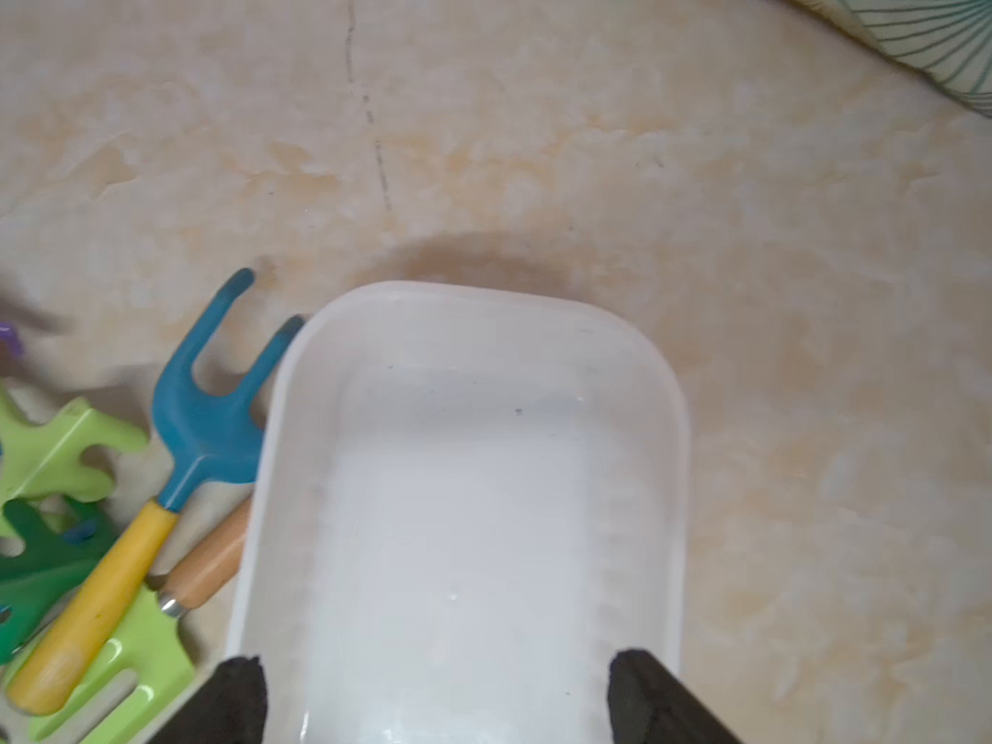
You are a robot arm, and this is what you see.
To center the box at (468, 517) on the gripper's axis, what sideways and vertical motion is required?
1.7 centimeters to the right, 6.2 centimeters down

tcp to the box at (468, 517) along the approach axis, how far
13.4 centimeters

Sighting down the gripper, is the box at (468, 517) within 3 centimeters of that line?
no

